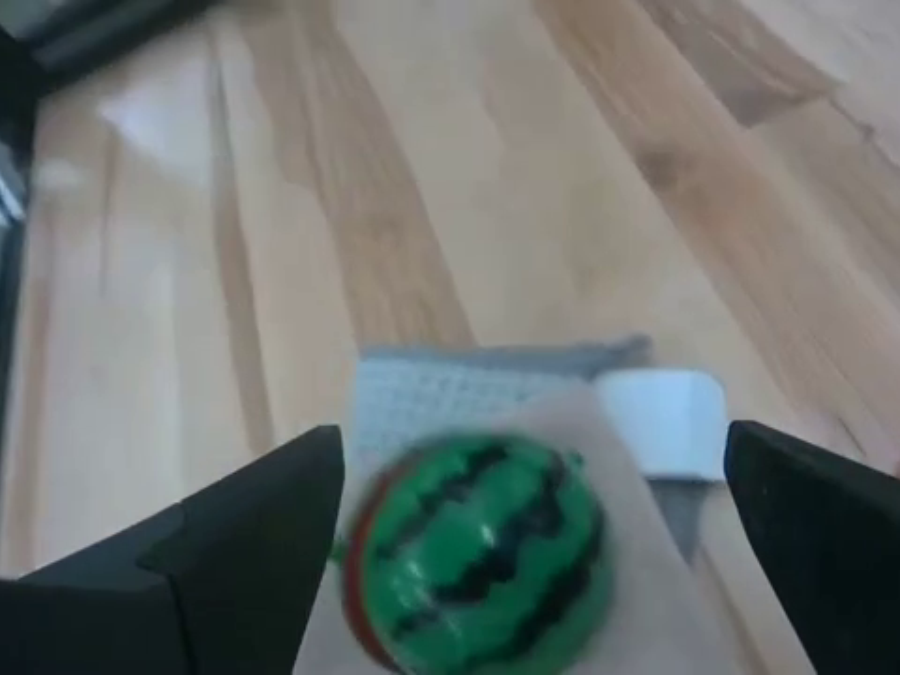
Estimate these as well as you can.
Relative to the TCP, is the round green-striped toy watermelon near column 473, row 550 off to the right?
no
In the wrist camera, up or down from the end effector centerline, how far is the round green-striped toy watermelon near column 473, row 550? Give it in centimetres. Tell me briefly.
Estimate: 2.6 cm down.
